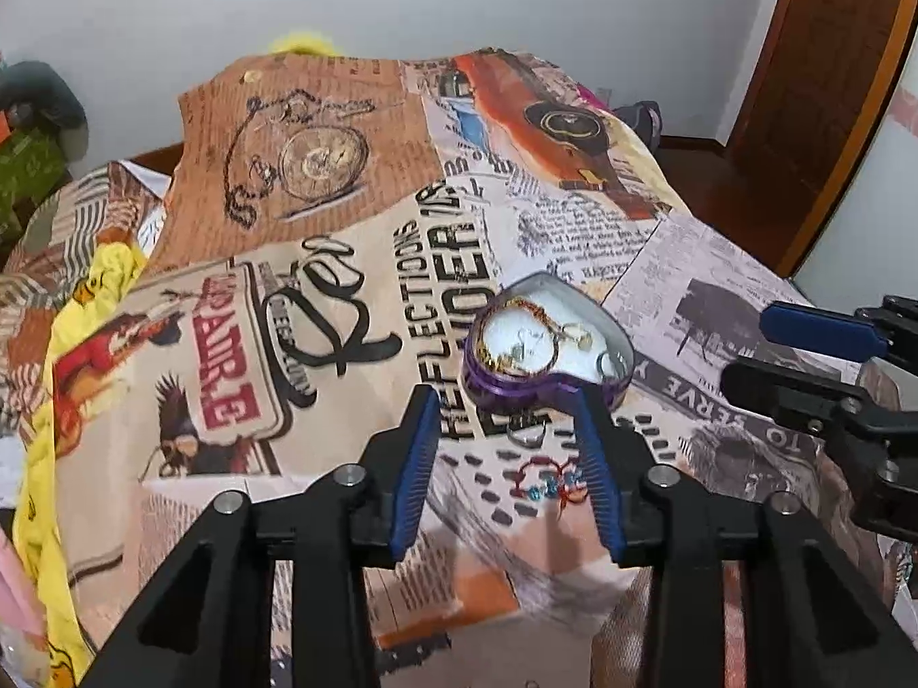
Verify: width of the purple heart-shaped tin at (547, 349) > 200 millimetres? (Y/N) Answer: N
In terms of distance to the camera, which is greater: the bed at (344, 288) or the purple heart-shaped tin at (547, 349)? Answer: the bed
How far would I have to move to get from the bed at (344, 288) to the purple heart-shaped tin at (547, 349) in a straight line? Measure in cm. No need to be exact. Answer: 17 centimetres
